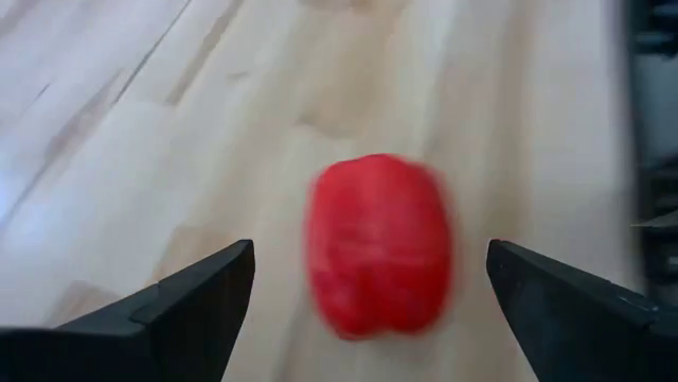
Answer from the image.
Operator: Give the straight-line distance between the pepper seen at (381, 244) and the tool tip. In millimeters, please. Format: JSON
Robot: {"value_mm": 53}
